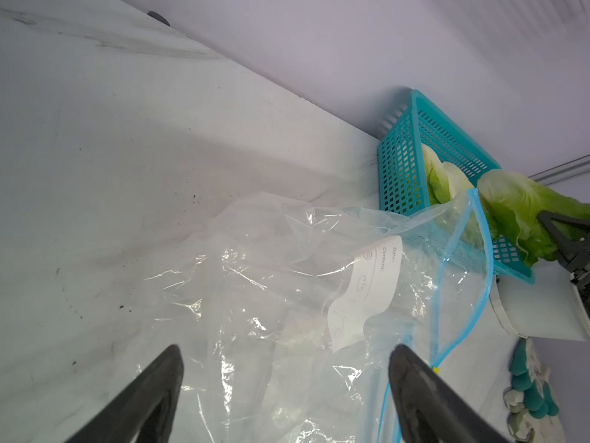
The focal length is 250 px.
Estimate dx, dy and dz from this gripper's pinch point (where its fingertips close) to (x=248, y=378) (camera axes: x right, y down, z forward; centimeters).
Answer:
(-4.6, 9.8, 15.5)

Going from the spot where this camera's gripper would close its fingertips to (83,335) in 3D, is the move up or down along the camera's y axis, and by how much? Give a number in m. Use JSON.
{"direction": "down", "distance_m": 0.035}

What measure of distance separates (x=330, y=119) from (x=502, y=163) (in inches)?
20.14

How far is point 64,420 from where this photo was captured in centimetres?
17.7

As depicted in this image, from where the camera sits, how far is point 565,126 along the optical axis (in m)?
0.531

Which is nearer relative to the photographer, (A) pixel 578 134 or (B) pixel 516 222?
(B) pixel 516 222

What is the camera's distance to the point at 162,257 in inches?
9.48

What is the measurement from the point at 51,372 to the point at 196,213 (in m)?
0.161

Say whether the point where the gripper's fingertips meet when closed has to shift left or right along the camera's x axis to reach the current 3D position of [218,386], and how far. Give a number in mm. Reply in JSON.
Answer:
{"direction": "left", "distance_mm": 72}

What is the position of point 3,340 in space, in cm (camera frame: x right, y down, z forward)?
(-20.5, 7.8, 17.2)

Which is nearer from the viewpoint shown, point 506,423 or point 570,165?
point 506,423

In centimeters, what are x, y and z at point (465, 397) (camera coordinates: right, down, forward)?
(29.3, 28.1, 43.3)

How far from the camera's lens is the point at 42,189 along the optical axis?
0.207 meters

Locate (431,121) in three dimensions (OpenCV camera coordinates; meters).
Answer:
(0.261, -0.180, 0.477)

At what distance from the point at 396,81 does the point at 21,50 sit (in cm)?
48.4

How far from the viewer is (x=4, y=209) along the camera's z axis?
0.626 feet

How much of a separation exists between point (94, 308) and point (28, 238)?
72mm

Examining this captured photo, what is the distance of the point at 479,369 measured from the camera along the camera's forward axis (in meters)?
0.477

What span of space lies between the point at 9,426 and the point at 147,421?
0.605ft

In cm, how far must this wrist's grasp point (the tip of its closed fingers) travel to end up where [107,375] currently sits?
19.0

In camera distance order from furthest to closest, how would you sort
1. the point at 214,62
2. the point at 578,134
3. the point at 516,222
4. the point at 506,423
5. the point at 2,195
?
the point at 578,134 → the point at 506,423 → the point at 516,222 → the point at 214,62 → the point at 2,195

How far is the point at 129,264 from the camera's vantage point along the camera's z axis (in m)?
0.225

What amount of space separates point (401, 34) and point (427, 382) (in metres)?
0.429

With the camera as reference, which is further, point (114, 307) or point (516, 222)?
point (516, 222)

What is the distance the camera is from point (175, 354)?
89 mm

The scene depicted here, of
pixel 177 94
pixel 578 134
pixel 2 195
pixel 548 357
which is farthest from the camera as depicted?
pixel 548 357

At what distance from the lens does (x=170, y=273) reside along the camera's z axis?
0.790 ft
